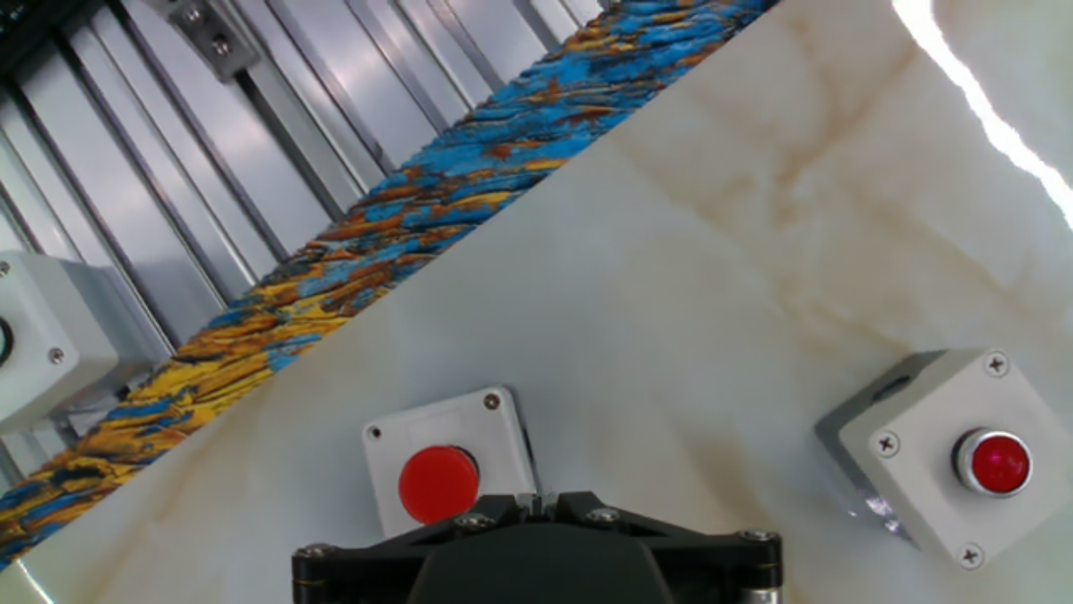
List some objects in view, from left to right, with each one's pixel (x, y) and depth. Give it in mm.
white plastic control box: [67, 338], 375 mm
white box with red button: [430, 463], 334 mm
white box with red button: [966, 455], 323 mm

